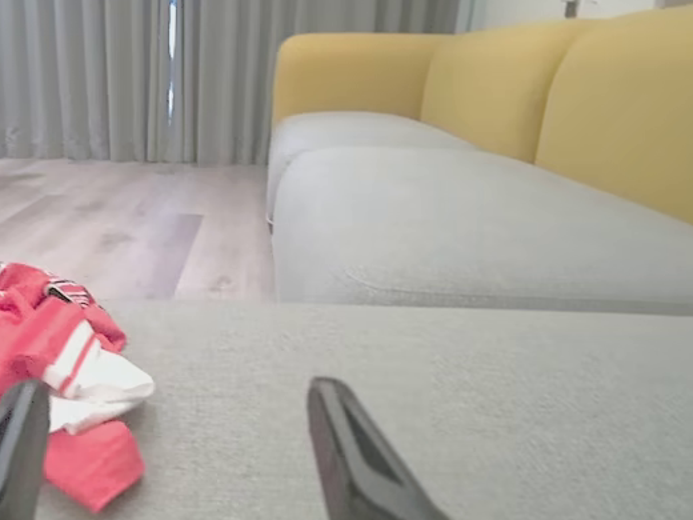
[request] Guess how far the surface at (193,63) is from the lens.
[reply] About 143.6 inches.
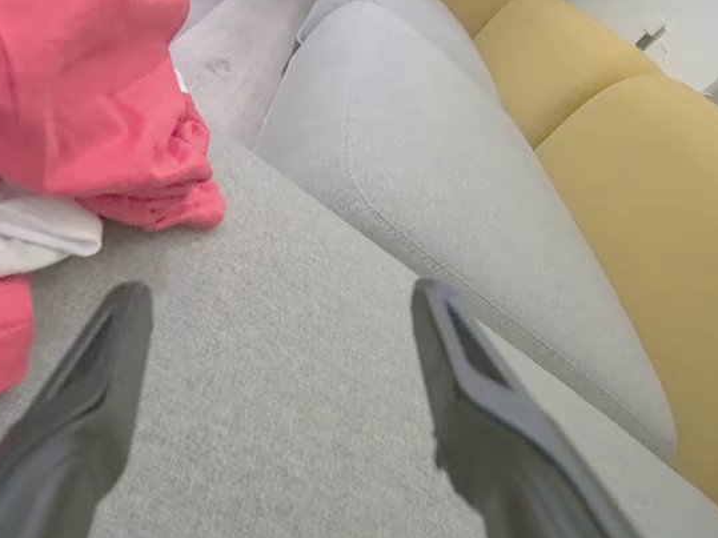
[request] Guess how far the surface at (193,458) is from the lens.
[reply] About 8.5 inches.
